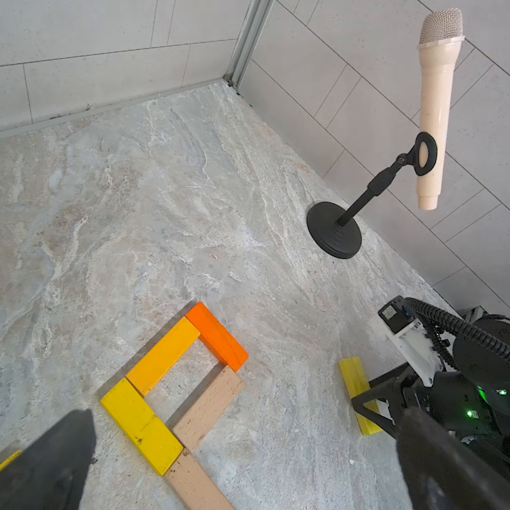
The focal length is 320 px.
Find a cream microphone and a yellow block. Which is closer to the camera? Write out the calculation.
Cream microphone: pixel (442, 27), depth ~ 36.8 cm
Yellow block: pixel (123, 403), depth ~ 31.6 cm
Compare the depths: 31.6 < 36.8
Answer: yellow block
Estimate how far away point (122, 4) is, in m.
0.461
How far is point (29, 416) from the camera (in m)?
0.294
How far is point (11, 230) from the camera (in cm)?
37.4
